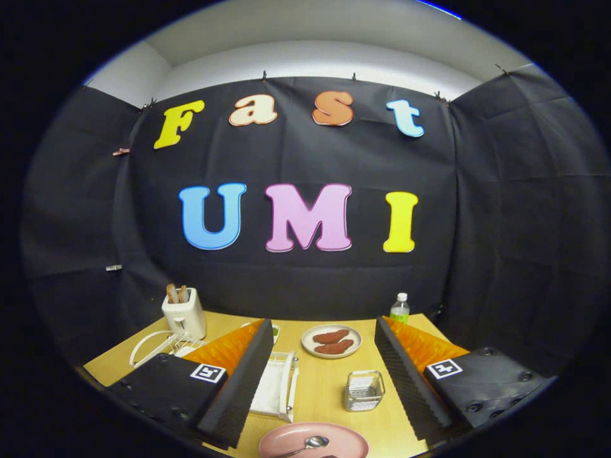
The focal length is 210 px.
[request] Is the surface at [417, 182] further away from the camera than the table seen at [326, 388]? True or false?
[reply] True.
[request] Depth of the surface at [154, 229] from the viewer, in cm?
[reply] 80.7
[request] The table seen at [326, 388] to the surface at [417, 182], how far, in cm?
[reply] 96.8
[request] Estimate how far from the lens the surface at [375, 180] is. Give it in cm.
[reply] 82.4
